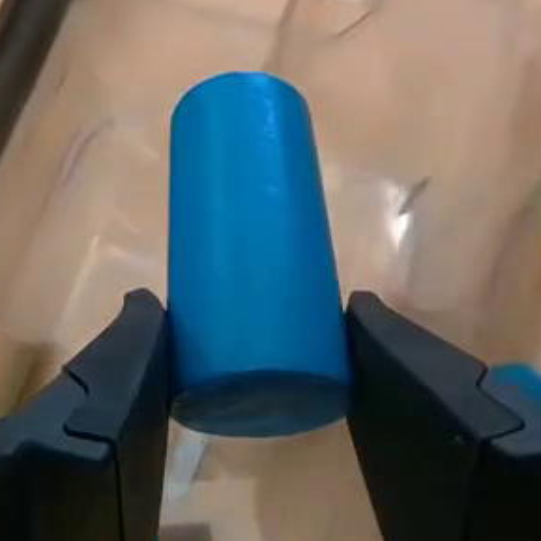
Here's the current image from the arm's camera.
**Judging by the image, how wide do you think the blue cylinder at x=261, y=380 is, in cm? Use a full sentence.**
A gripper closing on the blue cylinder at x=261, y=380 needs an opening of about 2.7 centimeters.

